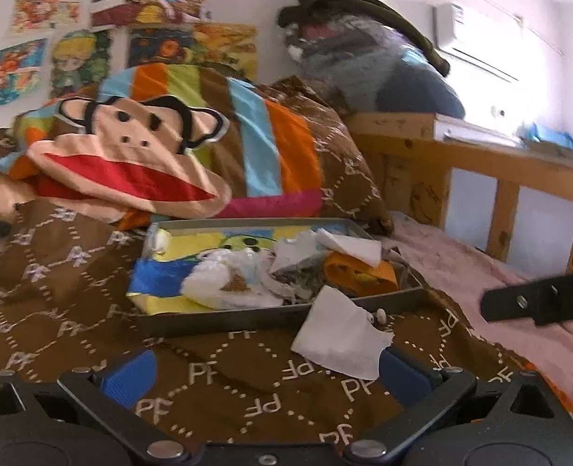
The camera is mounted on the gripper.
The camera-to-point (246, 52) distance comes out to 50.7 inches.
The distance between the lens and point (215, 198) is 22.9 inches.
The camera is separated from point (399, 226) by 30.9 inches.
